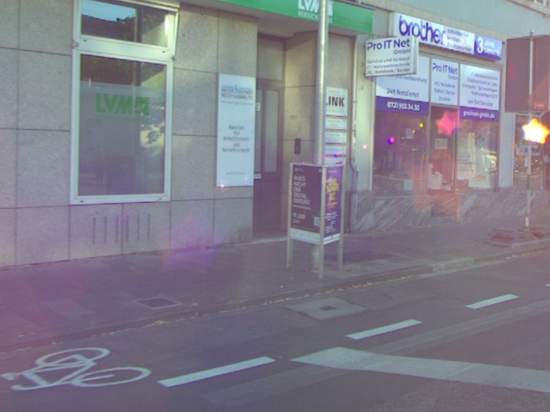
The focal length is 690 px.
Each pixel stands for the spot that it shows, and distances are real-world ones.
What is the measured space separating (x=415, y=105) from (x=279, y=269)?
6.24 meters

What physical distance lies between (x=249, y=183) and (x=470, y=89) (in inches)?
257

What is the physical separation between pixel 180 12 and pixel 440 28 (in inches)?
242

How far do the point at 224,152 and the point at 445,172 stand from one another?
7872 mm

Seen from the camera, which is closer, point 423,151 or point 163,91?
point 163,91

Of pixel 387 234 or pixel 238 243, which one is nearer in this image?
pixel 238 243

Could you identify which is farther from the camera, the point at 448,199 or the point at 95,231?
the point at 448,199

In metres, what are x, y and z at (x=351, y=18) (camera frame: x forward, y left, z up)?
(10.92, -1.22, 2.88)

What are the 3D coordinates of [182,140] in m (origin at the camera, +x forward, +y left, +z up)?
(9.36, 1.25, 0.86)

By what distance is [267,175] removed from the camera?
1150 cm

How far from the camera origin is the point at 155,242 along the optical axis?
9.17 m

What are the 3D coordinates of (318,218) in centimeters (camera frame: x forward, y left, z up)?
(803, -51, -14)

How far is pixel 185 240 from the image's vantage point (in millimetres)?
9543

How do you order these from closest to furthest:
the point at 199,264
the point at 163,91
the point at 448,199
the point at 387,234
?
the point at 199,264 → the point at 163,91 → the point at 387,234 → the point at 448,199

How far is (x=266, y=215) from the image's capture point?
38.0 ft

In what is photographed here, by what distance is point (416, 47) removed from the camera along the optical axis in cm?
1304

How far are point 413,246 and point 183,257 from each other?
3573 millimetres

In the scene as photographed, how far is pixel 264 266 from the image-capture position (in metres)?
8.35

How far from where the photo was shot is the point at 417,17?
502 inches

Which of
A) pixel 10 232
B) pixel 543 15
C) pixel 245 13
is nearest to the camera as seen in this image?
pixel 10 232

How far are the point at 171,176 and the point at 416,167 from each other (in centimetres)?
804

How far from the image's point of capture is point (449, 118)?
54.2 feet

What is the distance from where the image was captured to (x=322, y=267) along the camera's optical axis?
26.4ft
